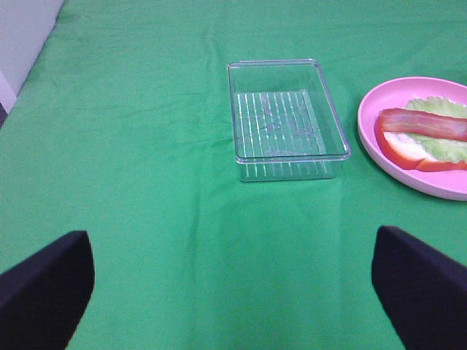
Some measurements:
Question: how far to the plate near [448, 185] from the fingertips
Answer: 40.7 cm

